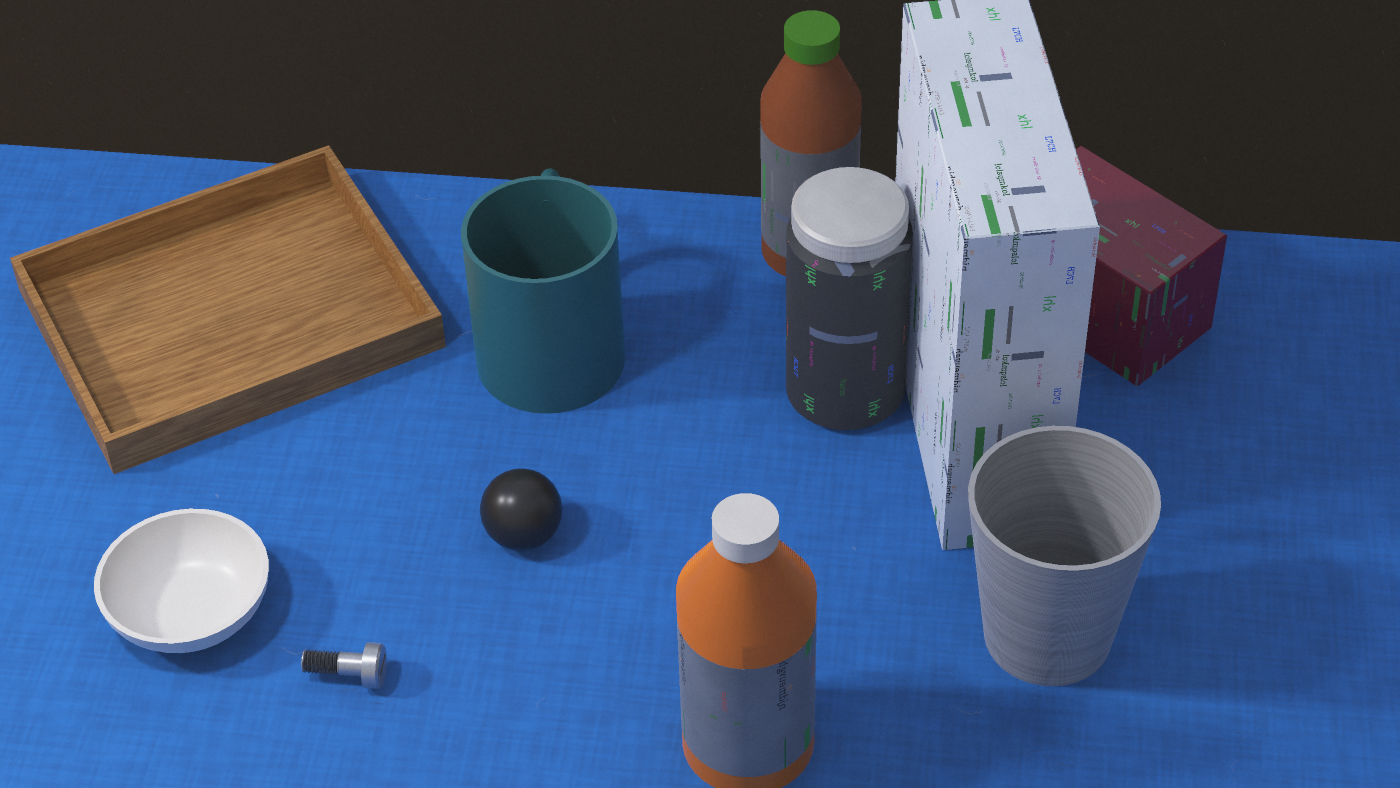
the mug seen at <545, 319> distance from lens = 1.40 meters.
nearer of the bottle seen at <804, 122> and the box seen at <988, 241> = The box.
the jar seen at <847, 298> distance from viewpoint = 1.36 meters.
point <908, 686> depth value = 1.32 meters.
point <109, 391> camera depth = 1.47 meters.
